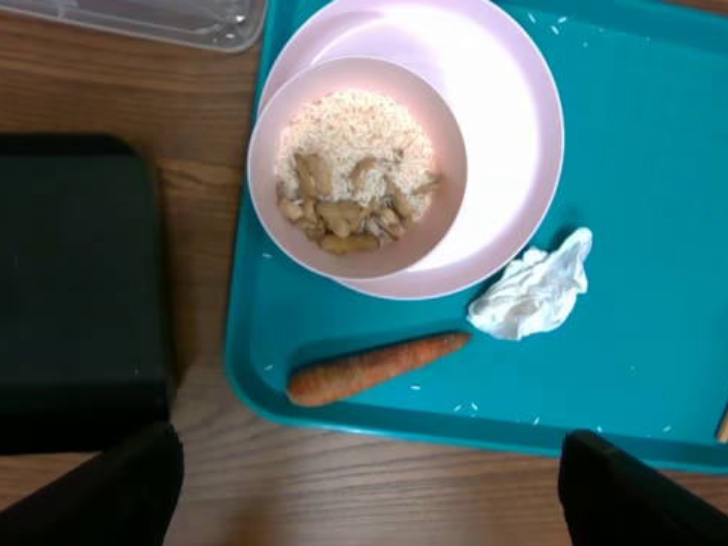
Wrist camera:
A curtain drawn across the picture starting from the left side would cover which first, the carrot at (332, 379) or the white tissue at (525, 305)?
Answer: the carrot
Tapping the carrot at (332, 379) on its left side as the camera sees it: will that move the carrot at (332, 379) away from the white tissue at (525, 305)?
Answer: no
